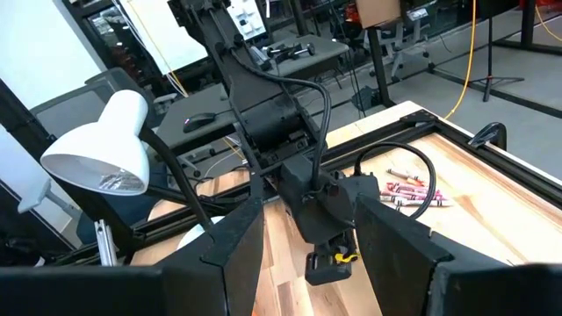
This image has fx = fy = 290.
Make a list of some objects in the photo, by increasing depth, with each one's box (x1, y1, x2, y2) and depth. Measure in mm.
white desk lamp: [40, 90, 213, 230], 348 mm
black computer mouse: [184, 112, 216, 133], 1001 mm
black tripod: [471, 15, 524, 102], 2261 mm

